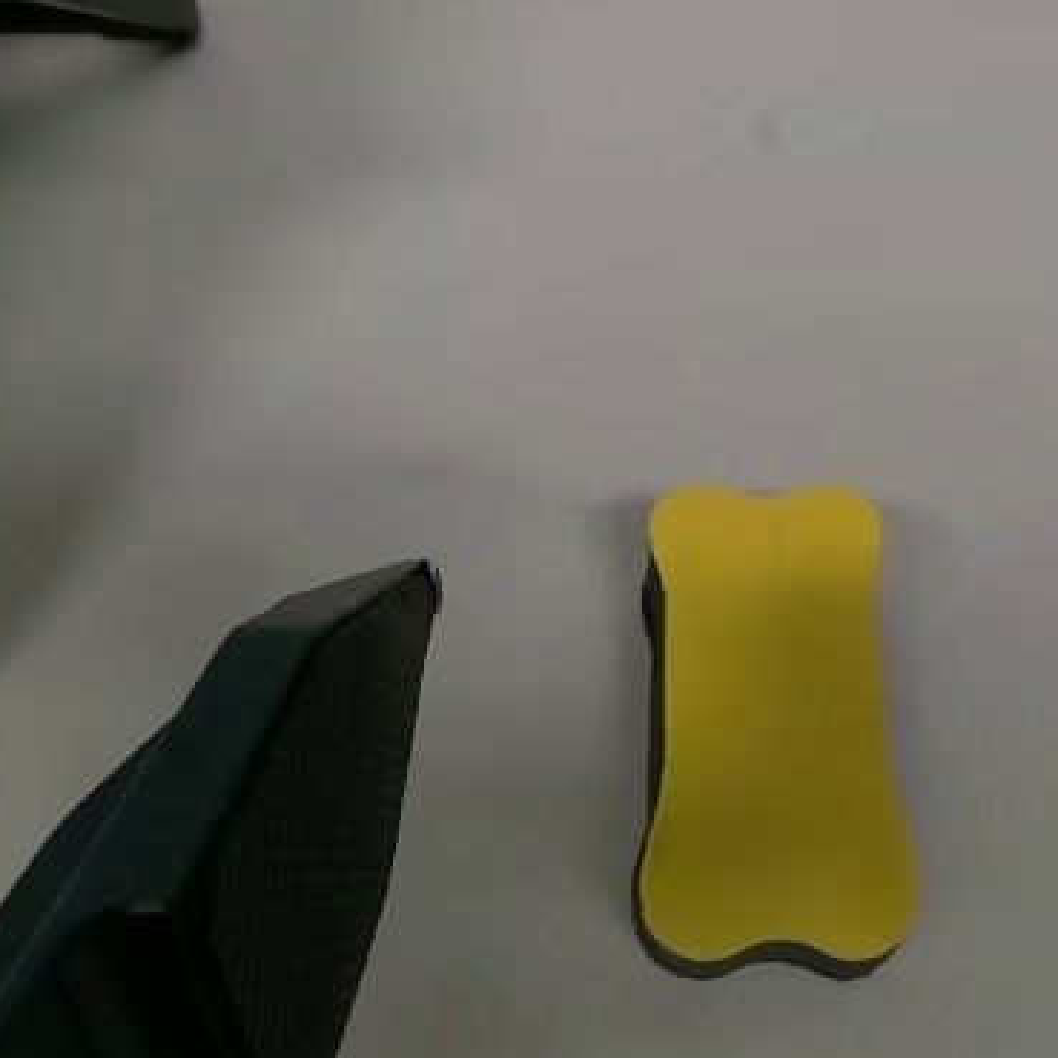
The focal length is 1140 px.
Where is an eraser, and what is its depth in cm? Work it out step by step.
Position in the image: (764, 729)
Endpoints: (775, 494), (775, 961)
Span in the image = 961 - 494 = 467 px
True span ≈ 6.9 cm
Depth = focal length × true span / span in the image = 1140 × 6.9 / 467 = 16.8 cm
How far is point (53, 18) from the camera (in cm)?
22.1
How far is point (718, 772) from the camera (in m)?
0.158
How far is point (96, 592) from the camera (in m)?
0.171
